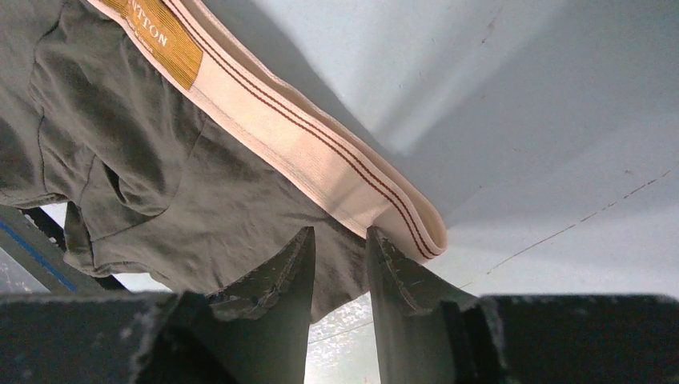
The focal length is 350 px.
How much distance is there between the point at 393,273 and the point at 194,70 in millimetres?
109

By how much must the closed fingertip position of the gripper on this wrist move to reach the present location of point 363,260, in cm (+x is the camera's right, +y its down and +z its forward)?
(1.0, 1.4, 0.9)

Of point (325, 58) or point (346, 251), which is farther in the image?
point (346, 251)

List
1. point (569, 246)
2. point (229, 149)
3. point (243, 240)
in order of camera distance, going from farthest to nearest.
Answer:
1. point (243, 240)
2. point (229, 149)
3. point (569, 246)

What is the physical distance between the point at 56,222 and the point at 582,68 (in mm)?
375

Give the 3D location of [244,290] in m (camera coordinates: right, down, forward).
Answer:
(-0.022, 0.022, 0.079)

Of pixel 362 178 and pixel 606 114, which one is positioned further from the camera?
pixel 362 178

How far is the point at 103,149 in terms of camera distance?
17.5 centimetres

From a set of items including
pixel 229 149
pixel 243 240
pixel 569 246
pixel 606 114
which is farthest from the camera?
pixel 243 240

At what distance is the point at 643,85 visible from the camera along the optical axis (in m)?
0.089

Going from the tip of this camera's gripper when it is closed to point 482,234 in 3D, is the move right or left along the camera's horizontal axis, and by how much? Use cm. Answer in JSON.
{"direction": "right", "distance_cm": 5.4}

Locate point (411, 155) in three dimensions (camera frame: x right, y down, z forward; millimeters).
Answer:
(26, -14, 126)

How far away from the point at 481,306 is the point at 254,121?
121 millimetres

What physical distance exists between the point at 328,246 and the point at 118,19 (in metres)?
0.130

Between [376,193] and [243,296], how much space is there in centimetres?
7.1

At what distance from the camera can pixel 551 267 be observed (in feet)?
0.417

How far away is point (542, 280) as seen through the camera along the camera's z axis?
132mm

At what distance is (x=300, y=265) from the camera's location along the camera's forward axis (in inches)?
3.86

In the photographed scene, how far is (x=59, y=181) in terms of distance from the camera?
22.8 cm

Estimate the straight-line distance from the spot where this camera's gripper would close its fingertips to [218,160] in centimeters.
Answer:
6.7

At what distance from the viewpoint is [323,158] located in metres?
0.134

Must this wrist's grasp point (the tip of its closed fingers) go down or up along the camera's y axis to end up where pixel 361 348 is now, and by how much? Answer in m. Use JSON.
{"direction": "down", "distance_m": 0.076}

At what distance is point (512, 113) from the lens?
0.105m

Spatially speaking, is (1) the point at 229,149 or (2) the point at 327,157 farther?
(1) the point at 229,149

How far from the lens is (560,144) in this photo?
10.4 centimetres

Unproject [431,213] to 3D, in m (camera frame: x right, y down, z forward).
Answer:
(0.033, 0.007, 0.129)

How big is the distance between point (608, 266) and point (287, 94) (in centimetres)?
12.8
